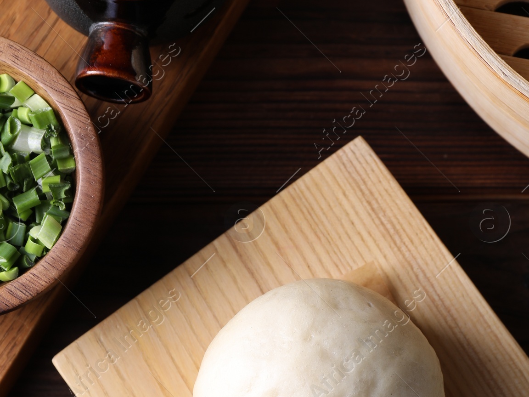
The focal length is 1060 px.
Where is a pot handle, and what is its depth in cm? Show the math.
Pixel: (115, 64)
Edges: (109, 22), (120, 102)
Size in pixels = sqrt((120 - 109)^2 + (102 - 22)^2) = 81 px
Actual size: about 2.8 cm
Distance from the camera = focal length * actual size / size in pixels = 1060 * 2.8 / 81 = 36.6 cm
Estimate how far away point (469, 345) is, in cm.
42.1
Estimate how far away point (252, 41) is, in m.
0.448
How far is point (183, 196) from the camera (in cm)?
44.6
